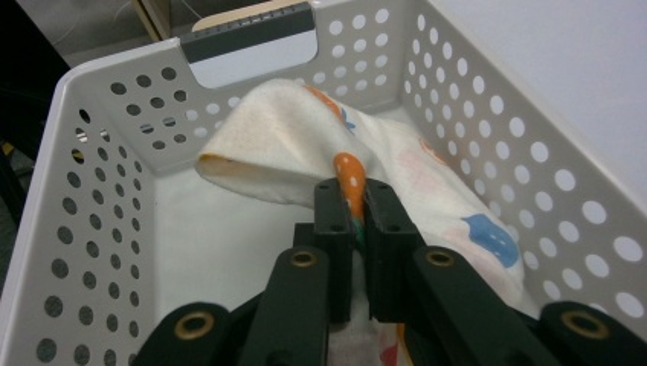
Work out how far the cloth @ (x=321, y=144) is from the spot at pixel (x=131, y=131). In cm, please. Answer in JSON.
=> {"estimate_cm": 14.5}
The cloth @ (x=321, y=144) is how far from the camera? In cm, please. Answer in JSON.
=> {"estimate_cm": 13.5}
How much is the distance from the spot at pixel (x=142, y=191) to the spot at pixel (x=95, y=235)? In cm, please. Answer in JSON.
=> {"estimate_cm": 6.2}
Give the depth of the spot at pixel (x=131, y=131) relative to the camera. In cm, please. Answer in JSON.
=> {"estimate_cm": 21.1}
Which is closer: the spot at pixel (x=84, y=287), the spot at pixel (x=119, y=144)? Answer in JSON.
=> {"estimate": "spot at pixel (x=84, y=287)"}
